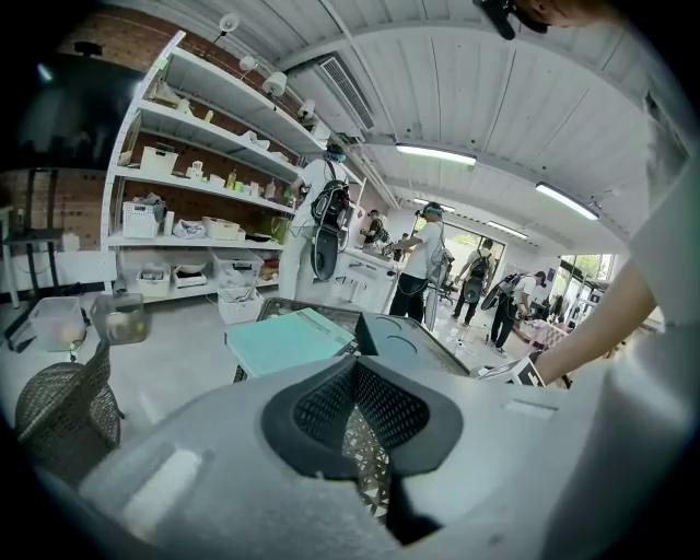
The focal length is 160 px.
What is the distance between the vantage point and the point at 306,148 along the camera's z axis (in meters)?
1.730

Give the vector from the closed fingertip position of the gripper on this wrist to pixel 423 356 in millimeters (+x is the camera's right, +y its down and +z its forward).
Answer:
(168, 141, 254)

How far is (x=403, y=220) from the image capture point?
488.4 centimetres

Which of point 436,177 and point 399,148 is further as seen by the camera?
point 436,177

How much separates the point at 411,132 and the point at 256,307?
3.294 meters

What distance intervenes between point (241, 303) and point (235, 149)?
4.547ft

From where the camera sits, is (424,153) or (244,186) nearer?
(244,186)

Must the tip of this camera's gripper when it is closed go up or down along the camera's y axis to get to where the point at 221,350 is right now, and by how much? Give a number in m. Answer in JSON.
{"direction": "down", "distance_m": 0.464}

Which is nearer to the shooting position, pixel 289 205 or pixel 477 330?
pixel 289 205

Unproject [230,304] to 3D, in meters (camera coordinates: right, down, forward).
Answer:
(-0.940, 0.214, 1.102)

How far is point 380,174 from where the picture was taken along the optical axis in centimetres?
427.9

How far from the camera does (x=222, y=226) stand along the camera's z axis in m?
1.152

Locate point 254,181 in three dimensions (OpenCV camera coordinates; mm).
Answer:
(-1197, -1179, 1689)

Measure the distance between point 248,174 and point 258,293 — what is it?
4.703ft

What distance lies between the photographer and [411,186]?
3919mm

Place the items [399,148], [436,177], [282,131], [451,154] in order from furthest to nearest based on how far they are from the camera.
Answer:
[436,177] → [399,148] → [451,154] → [282,131]

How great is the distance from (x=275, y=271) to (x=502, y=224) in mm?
5367

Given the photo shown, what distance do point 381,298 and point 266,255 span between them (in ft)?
5.725

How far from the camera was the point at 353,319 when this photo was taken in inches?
23.05

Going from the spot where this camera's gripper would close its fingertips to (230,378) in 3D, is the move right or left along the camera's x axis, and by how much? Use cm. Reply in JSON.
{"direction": "left", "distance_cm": 75.9}

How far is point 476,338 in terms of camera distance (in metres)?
2.439

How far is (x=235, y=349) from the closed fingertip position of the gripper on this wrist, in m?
0.260

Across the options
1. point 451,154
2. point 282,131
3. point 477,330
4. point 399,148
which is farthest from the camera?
point 477,330

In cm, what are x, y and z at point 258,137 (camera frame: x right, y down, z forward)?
(-110.1, -165.4, 144.8)

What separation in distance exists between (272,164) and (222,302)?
4.586 ft

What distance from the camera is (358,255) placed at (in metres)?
1.602

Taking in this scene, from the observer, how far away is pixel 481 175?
2.379 m
